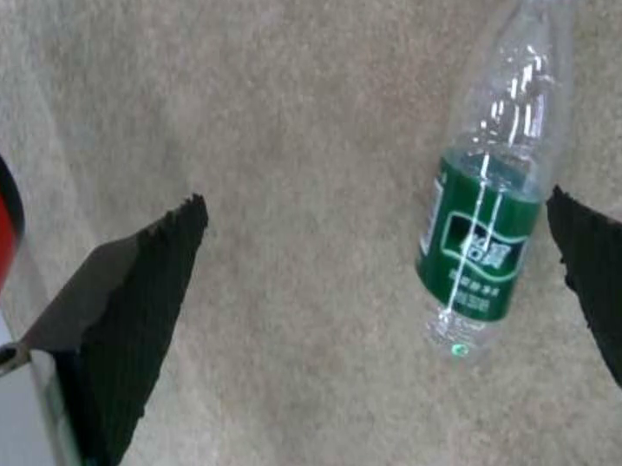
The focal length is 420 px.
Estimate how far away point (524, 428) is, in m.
0.316
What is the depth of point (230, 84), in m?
0.331
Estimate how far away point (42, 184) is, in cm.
45.9
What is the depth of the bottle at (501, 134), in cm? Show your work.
Actual span ≈ 6.2 cm
Edges: (452, 121), (563, 150)
Apparent span = √((563 − 452)² + (150 − 121)²) = 115 px
Distance from the camera = focal length × actual span ÷ apparent span = 420 × 6.2 ÷ 115 = 22.6 cm
